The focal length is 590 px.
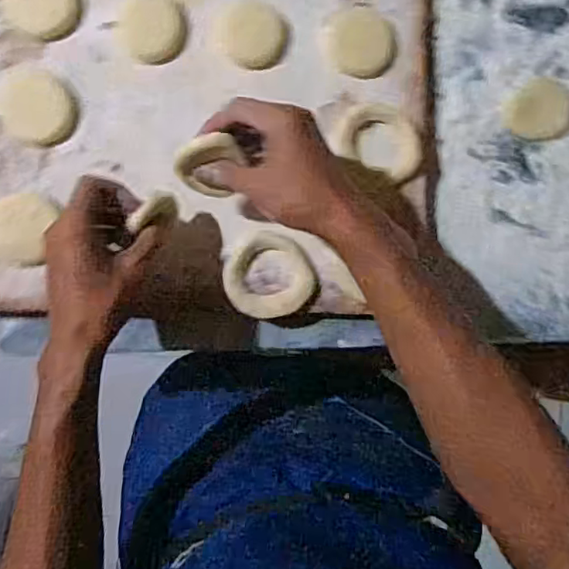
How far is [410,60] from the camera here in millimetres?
526

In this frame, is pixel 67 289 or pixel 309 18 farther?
pixel 309 18

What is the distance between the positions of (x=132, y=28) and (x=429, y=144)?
28.4cm

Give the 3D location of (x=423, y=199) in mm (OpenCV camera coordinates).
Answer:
(124, -77, 530)

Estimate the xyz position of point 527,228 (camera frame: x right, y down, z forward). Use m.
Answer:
(0.226, -0.052, 0.553)

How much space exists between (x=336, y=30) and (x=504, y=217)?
0.230 meters

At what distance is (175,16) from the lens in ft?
1.677

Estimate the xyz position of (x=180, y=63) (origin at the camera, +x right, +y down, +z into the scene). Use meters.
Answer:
(-0.092, -0.196, 0.514)

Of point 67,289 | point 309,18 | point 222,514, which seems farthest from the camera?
point 309,18

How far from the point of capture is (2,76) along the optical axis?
0.498m

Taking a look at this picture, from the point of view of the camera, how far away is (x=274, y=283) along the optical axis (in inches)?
20.55

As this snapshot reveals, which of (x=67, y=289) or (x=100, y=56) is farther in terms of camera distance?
(x=100, y=56)

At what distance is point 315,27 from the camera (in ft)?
1.701

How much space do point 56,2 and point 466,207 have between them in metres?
0.411

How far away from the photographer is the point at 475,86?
55.0cm

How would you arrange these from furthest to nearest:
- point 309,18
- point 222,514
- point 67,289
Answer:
1. point 309,18
2. point 222,514
3. point 67,289

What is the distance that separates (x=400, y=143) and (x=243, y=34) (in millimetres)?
169

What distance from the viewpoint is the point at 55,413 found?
1.312ft

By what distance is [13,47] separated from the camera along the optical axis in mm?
499

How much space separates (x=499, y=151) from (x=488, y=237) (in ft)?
0.268

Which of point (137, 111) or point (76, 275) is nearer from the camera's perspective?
point (76, 275)

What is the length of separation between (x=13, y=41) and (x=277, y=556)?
478mm

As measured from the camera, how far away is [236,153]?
445 mm
